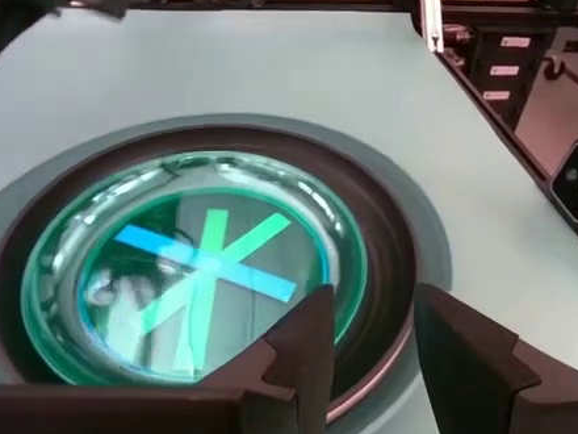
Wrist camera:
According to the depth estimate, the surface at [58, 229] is 220 mm from the camera.
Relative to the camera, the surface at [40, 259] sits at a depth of 207 mm.
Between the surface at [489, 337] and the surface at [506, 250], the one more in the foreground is the surface at [489, 337].
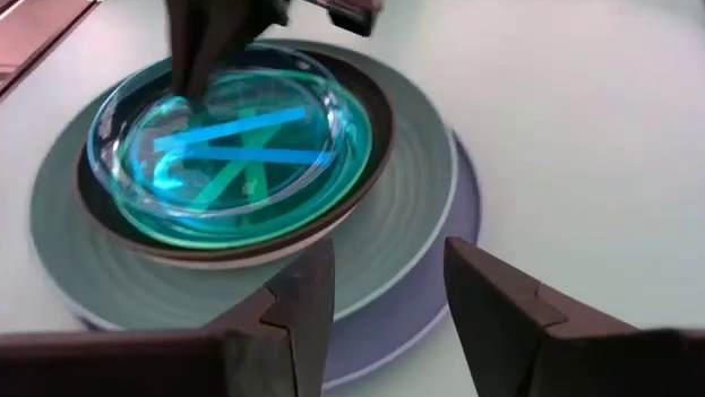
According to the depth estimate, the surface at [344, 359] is 183 mm from the camera.
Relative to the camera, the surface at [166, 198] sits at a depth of 214 mm.
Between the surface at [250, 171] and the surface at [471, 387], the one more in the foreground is the surface at [471, 387].
